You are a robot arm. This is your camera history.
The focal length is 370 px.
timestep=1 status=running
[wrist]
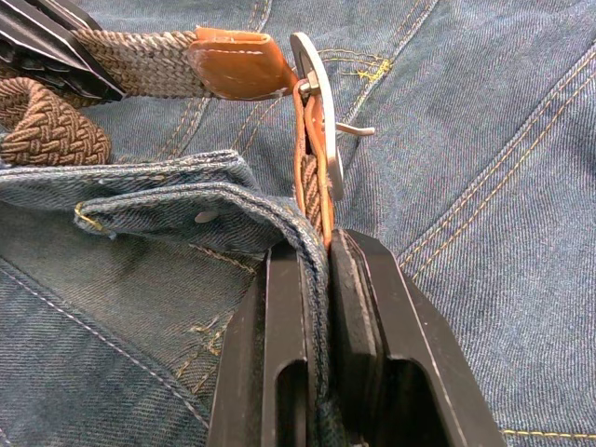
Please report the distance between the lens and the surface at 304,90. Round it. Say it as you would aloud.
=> ten centimetres
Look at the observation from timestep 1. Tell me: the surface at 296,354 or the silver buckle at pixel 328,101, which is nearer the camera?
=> the surface at 296,354
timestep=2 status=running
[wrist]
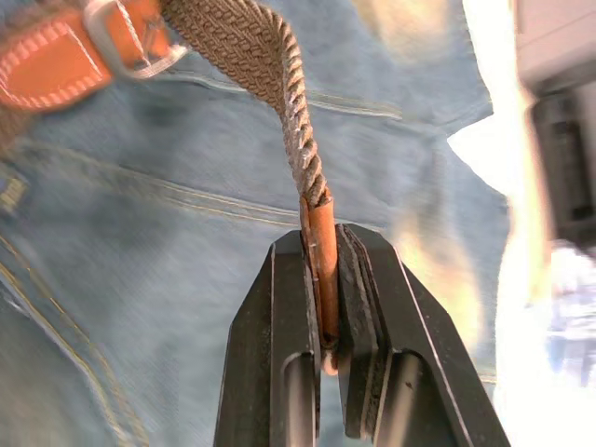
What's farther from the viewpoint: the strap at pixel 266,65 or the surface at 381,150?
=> the surface at 381,150
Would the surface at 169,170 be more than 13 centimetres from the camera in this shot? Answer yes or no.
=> yes
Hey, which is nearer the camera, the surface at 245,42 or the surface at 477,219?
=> the surface at 245,42
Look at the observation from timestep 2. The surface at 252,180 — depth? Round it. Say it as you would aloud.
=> twenty-one centimetres
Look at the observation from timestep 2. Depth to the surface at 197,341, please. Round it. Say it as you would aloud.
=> eighteen centimetres
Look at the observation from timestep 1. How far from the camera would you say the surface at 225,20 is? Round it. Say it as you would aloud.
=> twenty-two centimetres
